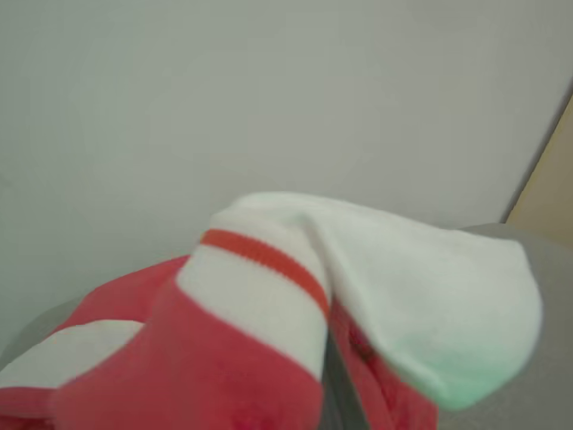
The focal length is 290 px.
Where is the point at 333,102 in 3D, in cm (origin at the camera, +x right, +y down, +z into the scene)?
(6.2, -14.9, 39.9)

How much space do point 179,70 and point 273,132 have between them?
0.125 meters

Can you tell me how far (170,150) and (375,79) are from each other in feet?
0.945

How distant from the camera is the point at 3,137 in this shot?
0.279m

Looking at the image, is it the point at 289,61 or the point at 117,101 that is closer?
the point at 117,101

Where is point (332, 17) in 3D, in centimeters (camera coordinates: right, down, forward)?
(5.2, -22.8, 35.0)

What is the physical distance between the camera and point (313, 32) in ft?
1.141

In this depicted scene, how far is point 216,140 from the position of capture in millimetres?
357

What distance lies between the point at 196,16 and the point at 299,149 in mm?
188

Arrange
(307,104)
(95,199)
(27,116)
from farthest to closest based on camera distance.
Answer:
(307,104) → (95,199) → (27,116)

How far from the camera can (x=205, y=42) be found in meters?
0.309

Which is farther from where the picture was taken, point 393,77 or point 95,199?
point 393,77

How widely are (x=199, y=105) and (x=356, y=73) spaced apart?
0.682 ft

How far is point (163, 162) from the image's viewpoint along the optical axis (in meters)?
0.345

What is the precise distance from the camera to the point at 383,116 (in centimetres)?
45.0

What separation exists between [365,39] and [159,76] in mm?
252

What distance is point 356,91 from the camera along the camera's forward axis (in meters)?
0.406

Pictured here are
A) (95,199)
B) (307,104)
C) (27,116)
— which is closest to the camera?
(27,116)

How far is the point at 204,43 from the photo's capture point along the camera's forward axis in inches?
12.18

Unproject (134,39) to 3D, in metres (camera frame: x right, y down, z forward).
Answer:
(-0.146, -0.167, 0.284)

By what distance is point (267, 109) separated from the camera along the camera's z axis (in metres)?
0.365

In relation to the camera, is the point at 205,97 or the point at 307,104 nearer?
the point at 205,97

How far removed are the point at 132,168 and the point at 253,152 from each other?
0.145 m
